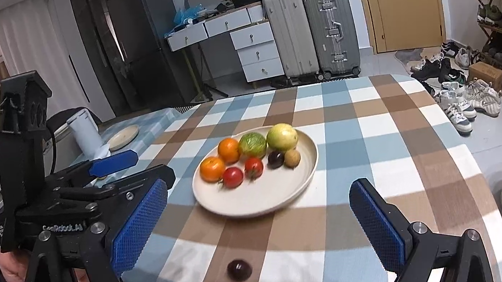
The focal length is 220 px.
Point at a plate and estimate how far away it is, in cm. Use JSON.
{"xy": [261, 196], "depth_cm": 29.6}
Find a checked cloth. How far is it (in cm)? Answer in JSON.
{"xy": [319, 279], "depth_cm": 17.1}
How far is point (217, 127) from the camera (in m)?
0.54
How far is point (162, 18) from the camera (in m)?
1.95
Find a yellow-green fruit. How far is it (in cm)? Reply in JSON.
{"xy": [283, 136], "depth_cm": 34.0}
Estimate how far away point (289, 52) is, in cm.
173.6
